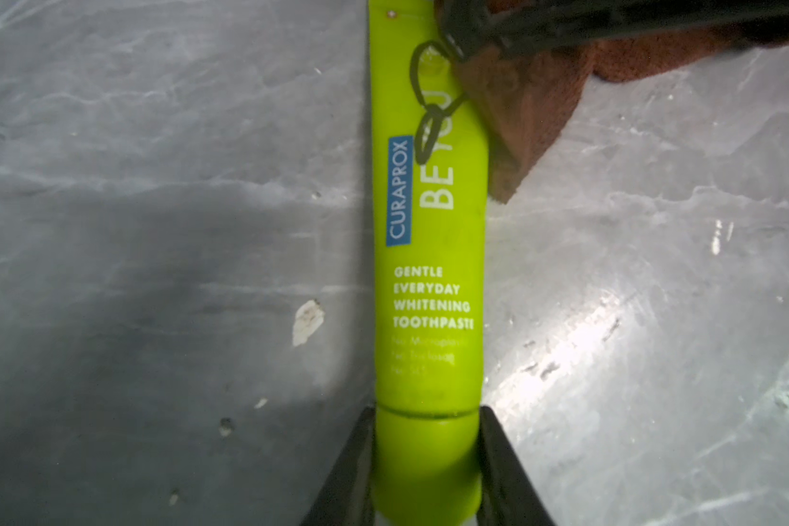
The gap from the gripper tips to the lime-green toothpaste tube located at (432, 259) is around 46 mm.
